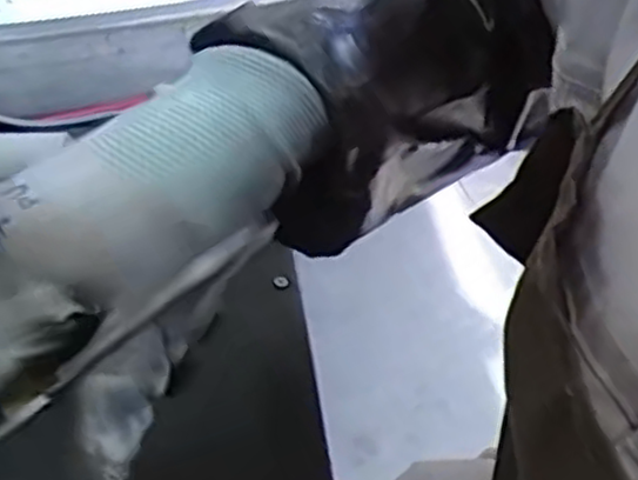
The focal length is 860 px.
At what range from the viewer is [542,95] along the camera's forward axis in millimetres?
374

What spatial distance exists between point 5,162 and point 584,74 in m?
0.30

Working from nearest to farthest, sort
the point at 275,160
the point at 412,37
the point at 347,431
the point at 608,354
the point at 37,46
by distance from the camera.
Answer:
the point at 608,354, the point at 275,160, the point at 412,37, the point at 37,46, the point at 347,431

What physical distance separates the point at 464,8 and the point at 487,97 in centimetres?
4.8

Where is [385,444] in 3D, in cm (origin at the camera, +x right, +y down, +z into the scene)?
(9.8, 29.6, 125.7)

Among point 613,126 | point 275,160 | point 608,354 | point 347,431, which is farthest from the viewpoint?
point 347,431

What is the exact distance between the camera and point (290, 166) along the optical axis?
279 mm

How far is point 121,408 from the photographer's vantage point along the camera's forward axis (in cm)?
24.8

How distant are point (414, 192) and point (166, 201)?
6.30 inches

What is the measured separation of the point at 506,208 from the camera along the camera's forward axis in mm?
234

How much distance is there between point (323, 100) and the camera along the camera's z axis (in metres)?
0.28

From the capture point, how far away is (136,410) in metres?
0.25

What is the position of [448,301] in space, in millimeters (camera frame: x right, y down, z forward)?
(200, 95, 1331)

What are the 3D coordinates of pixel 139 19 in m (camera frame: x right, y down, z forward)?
(-0.105, -0.129, 0.502)

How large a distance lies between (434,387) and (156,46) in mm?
909

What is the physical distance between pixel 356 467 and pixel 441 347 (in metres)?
0.23

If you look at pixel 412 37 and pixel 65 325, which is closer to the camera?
pixel 65 325

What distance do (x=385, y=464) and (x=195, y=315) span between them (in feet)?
3.37

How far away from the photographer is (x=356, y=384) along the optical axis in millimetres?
1238

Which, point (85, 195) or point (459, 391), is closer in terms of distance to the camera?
point (85, 195)

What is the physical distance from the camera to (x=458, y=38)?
1.109 ft

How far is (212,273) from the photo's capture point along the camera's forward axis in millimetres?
254

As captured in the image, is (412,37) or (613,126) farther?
(412,37)
